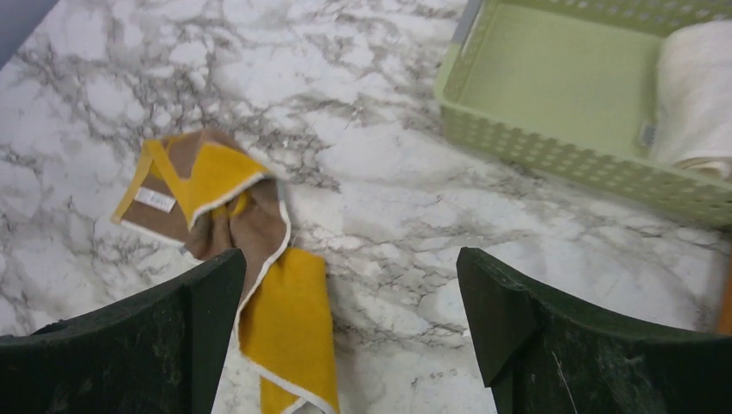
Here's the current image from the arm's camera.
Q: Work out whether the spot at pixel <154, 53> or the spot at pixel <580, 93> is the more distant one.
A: The more distant is the spot at pixel <154, 53>.
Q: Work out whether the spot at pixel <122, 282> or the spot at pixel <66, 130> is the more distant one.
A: The more distant is the spot at pixel <66, 130>.
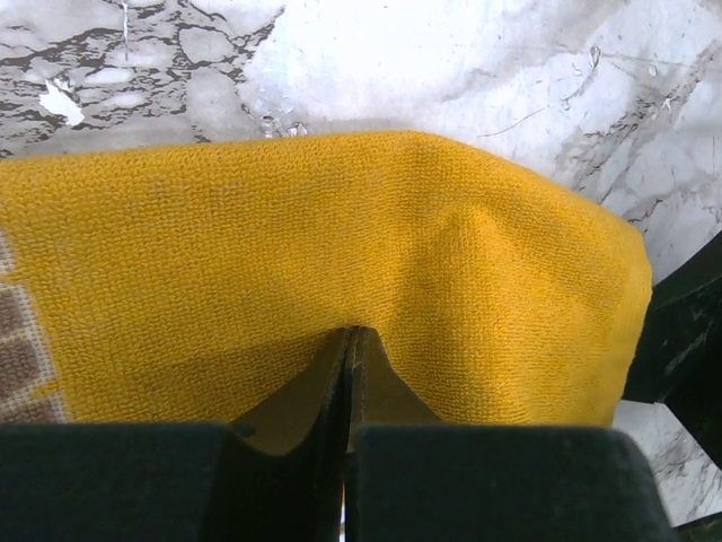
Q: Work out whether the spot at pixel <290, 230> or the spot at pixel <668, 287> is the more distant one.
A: The more distant is the spot at pixel <668, 287>.
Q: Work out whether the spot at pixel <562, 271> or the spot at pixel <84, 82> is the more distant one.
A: The more distant is the spot at pixel <562, 271>.
